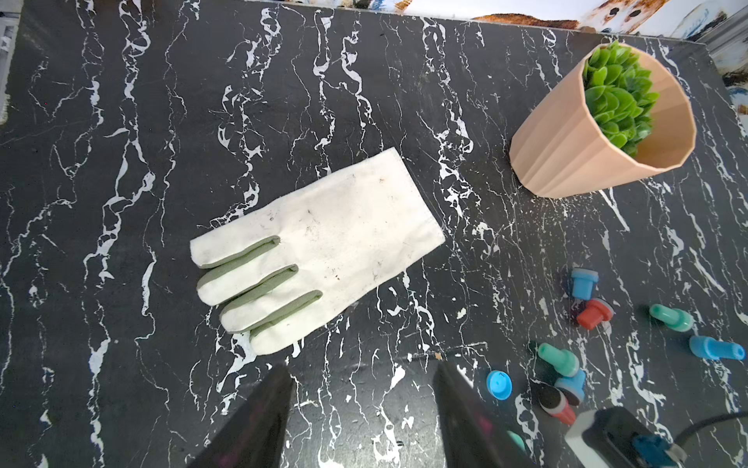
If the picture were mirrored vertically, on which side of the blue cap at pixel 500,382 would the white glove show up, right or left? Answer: left
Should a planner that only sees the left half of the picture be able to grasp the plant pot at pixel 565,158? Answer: no
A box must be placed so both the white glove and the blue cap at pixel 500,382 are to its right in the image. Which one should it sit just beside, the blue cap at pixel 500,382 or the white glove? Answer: the white glove
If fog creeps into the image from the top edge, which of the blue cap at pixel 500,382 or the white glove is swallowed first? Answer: the white glove
